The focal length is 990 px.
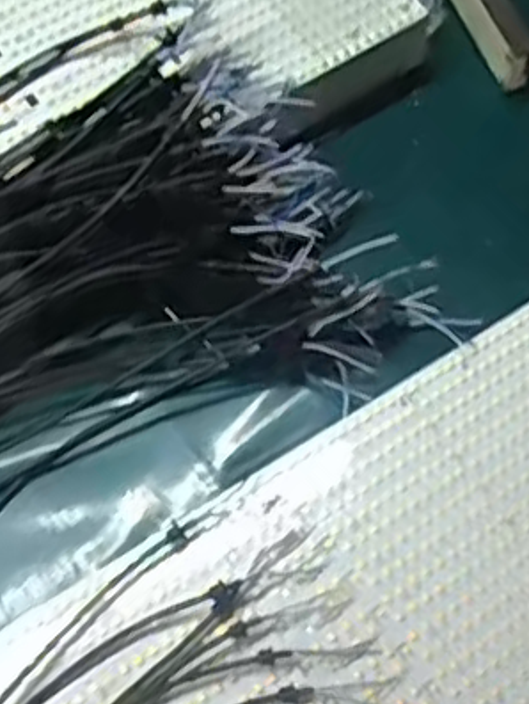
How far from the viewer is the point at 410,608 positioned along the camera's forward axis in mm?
398

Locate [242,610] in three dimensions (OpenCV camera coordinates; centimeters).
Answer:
(-0.9, 10.4, 39.7)

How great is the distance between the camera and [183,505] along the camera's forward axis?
428 mm

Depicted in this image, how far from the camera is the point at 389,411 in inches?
17.29

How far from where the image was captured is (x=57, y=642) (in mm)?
400

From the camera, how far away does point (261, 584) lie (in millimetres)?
404

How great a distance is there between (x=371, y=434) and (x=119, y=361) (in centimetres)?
11.8

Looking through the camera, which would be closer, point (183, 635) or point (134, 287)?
point (183, 635)

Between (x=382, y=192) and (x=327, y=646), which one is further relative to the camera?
(x=382, y=192)

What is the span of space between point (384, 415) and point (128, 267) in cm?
13.1

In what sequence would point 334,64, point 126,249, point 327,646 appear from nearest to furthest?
1. point 327,646
2. point 126,249
3. point 334,64

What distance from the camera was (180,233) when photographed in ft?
1.481

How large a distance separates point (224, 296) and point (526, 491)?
0.162 meters

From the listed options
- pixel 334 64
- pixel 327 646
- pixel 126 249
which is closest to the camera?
pixel 327 646

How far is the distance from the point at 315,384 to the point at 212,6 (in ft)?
0.641

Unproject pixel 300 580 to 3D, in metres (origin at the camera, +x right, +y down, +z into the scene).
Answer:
(0.015, 0.094, 0.405)

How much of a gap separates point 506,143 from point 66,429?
10.57 inches

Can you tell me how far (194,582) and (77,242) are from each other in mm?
157

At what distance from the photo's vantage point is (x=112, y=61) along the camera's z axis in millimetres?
496

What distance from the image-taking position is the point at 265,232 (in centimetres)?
45.9

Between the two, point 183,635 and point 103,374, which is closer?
point 183,635

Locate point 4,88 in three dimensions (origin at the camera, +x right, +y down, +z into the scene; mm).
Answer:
(-124, -126, 488)

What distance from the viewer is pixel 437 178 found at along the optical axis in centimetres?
51.0
